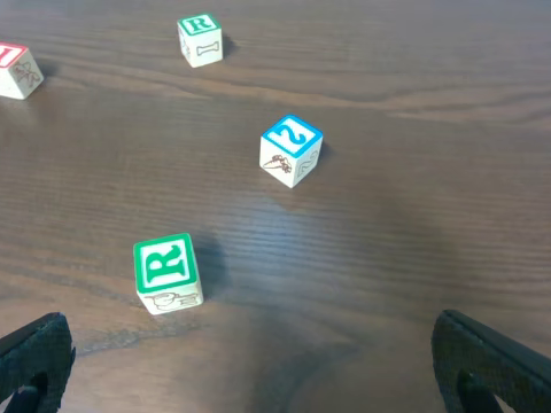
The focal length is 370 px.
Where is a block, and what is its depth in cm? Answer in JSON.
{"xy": [165, 269], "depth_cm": 18.6}
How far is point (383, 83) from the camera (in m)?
0.316
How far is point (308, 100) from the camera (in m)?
0.304
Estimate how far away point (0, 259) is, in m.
0.223
